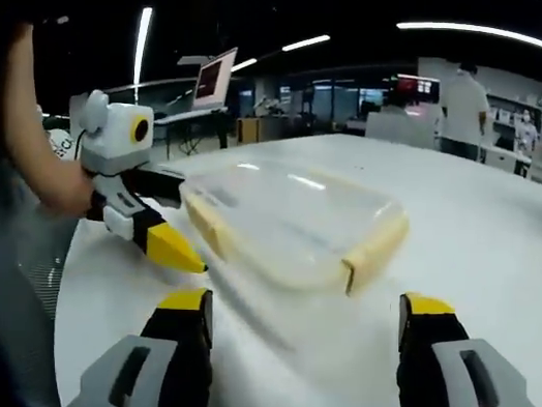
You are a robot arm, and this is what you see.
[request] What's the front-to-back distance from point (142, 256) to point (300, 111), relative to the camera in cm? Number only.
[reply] 497
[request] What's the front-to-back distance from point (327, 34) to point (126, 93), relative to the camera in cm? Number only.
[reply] 119
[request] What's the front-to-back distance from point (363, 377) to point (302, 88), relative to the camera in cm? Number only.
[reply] 495
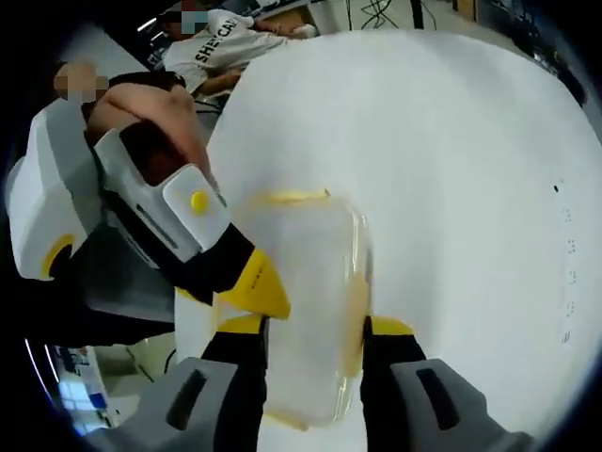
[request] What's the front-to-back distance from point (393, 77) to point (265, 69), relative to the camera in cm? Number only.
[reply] 13
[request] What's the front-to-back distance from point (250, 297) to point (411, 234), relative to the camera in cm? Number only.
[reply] 8
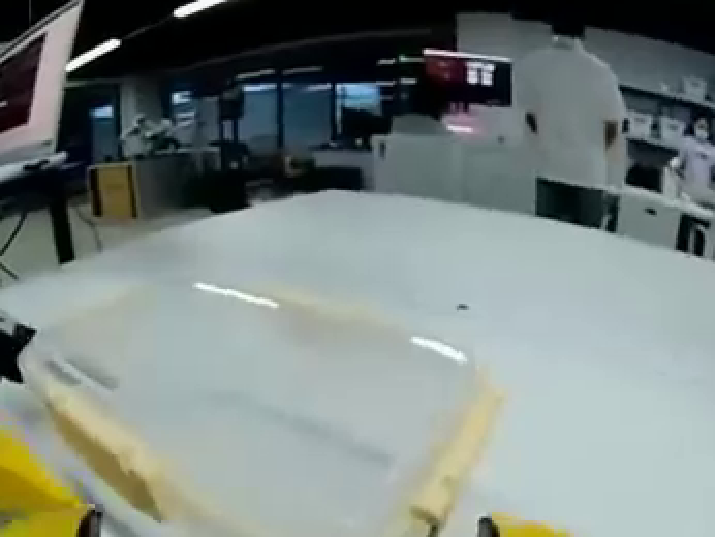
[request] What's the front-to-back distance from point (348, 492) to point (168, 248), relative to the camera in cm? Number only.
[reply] 40
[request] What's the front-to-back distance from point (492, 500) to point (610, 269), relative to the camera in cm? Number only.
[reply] 38
